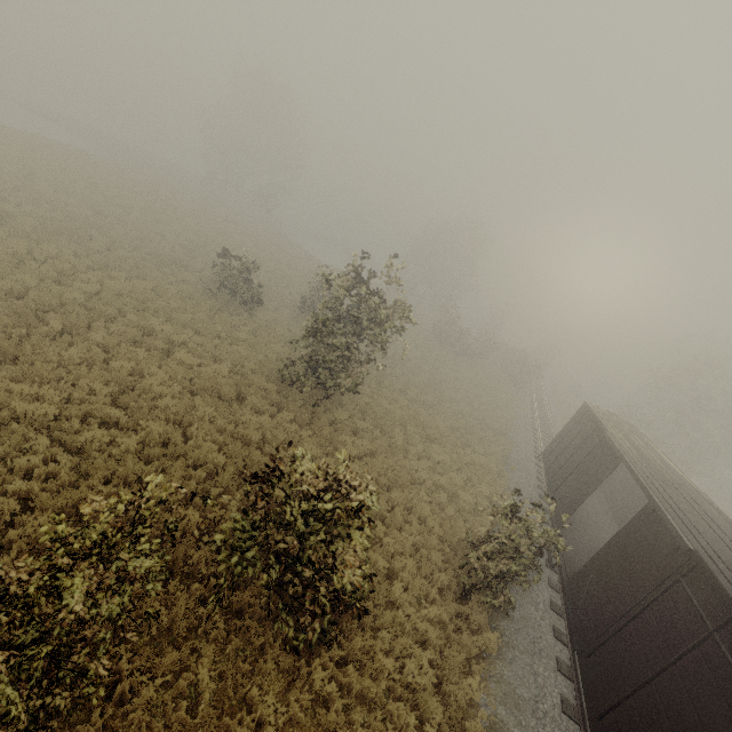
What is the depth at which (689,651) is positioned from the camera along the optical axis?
6.19 metres

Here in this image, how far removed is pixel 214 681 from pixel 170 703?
0.85 metres

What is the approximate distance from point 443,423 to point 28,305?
1823cm

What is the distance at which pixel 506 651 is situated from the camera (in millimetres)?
9250

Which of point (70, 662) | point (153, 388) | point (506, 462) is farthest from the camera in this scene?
point (506, 462)

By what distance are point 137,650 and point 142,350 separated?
29.3 feet

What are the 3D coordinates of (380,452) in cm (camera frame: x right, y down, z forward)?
(57, 347, 1470)

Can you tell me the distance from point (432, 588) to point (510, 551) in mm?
2338

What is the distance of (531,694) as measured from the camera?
27.9 ft

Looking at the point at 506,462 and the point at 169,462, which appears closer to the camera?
the point at 169,462

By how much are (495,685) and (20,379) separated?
546 inches

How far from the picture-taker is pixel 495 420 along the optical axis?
25906 millimetres

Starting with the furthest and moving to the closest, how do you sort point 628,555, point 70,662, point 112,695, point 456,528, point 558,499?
point 558,499
point 456,528
point 628,555
point 112,695
point 70,662

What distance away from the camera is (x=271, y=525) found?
6707 millimetres

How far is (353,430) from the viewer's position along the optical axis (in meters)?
15.8

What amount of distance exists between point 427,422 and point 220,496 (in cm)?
1241

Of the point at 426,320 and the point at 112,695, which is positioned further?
the point at 426,320

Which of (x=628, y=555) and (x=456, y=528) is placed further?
(x=456, y=528)

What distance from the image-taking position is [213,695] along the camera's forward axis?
616cm

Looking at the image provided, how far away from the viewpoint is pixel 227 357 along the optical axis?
1534cm
